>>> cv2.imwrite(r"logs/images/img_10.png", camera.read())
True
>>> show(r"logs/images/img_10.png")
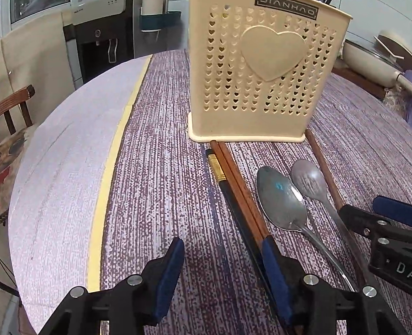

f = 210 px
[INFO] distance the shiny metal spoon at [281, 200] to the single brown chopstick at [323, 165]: 8.7 cm.
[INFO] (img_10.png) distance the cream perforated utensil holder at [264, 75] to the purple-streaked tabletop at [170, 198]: 12.8 cm.
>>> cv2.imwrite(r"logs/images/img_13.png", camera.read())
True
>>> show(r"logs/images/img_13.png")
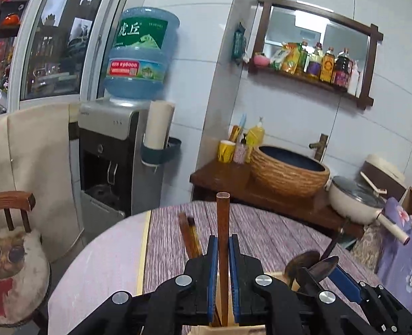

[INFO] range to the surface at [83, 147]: 77.5 cm.
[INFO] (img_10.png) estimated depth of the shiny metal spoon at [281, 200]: 14.0 cm.
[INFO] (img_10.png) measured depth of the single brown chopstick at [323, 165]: 18.8 cm.
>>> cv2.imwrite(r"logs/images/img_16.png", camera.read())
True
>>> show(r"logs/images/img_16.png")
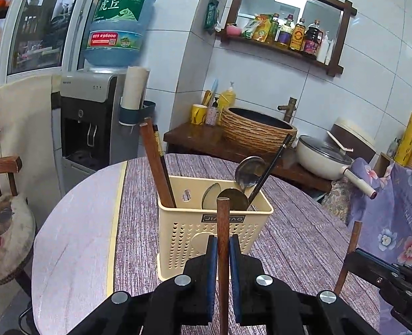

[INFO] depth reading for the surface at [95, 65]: 71.3 cm.
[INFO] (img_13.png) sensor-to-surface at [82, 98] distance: 77.6 cm.
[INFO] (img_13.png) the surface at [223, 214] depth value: 10.4 cm.
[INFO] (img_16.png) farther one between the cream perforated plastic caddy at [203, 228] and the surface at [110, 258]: The surface at [110, 258].
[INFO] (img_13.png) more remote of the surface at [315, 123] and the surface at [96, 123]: The surface at [315, 123].
